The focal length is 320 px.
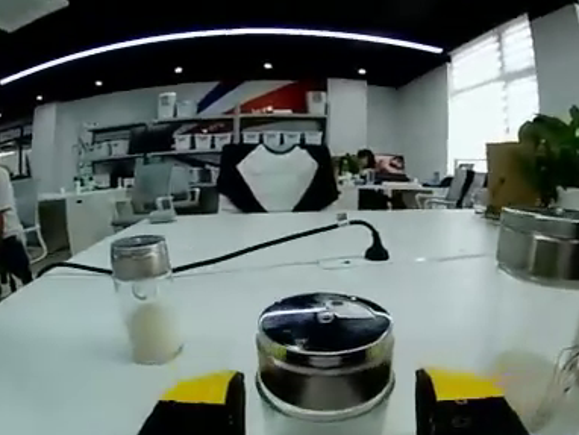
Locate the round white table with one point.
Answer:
(20, 388)

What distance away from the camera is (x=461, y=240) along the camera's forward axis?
577mm

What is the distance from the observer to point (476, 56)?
3.060m

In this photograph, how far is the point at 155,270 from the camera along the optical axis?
200mm

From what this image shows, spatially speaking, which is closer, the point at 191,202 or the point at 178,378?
the point at 178,378

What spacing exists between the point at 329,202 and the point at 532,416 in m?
1.151

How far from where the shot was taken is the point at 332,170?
1263mm

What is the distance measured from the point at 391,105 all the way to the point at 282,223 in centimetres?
510.9

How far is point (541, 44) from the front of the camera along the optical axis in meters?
1.911

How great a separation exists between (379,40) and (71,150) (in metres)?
5.164

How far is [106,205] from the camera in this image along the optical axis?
2730mm

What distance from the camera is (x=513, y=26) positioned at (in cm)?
230.3

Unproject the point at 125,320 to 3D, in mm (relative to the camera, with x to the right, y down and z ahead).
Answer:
(-122, 72, 202)

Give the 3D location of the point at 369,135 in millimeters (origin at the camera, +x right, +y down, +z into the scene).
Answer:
(1326, -1407, 5188)

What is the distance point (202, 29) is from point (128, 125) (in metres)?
2.493

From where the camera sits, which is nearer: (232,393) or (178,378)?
(232,393)

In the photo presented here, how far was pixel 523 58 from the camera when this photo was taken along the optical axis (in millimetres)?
2255

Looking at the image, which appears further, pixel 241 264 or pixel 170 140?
pixel 170 140
